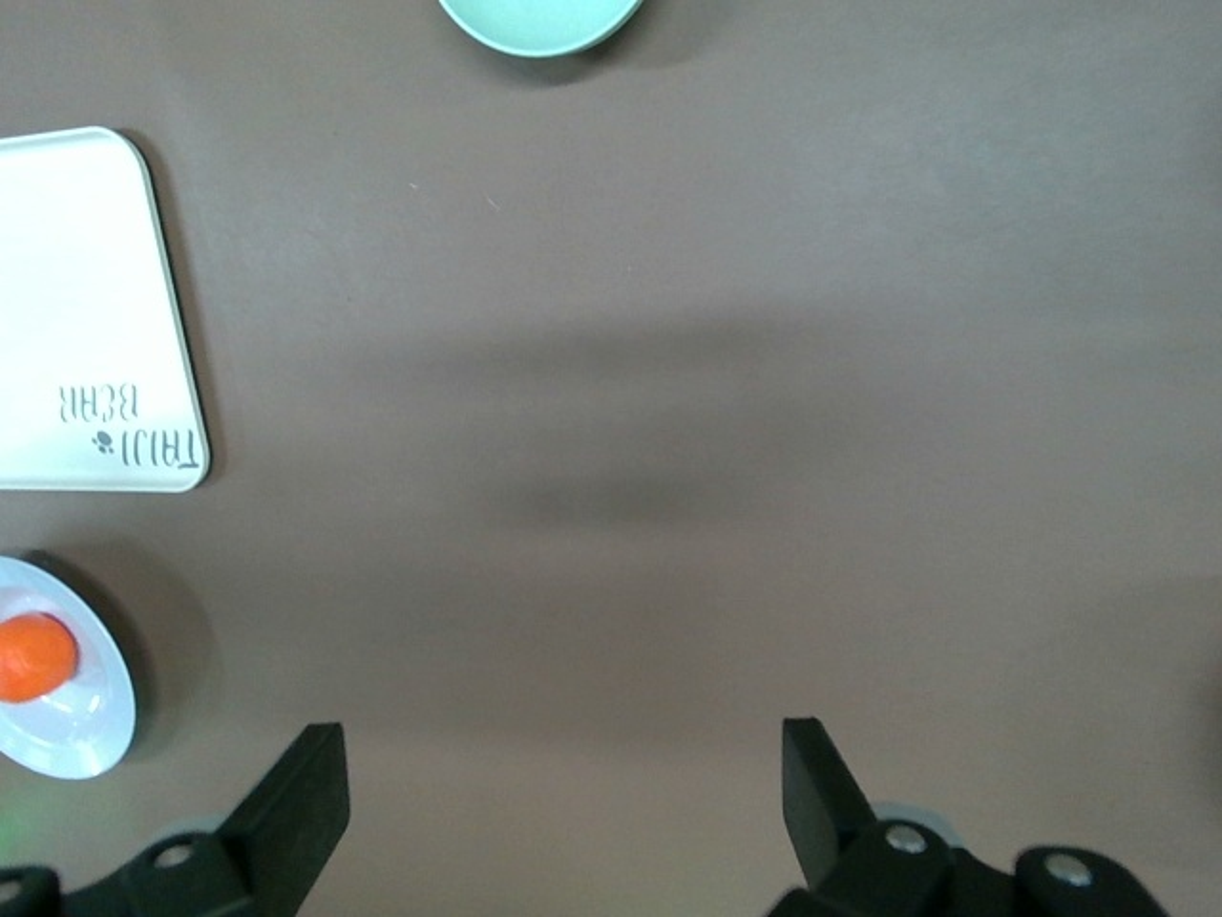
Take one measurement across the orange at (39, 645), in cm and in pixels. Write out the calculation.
Physical span ≈ 7.0 cm
Opposite edges: (39, 614), (39, 696)
Span in the image = 696 - 614 = 82 px
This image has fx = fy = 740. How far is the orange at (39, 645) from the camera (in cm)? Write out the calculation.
Distance from the camera = focal length × physical span / span in the image = 740 × 7.0 / 82 = 63.2 cm
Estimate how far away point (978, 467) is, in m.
0.433
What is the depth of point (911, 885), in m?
0.095
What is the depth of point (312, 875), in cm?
12.9
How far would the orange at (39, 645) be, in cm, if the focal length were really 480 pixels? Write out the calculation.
Distance from the camera = focal length × physical span / span in the image = 480 × 7.0 / 82 = 41.0 cm
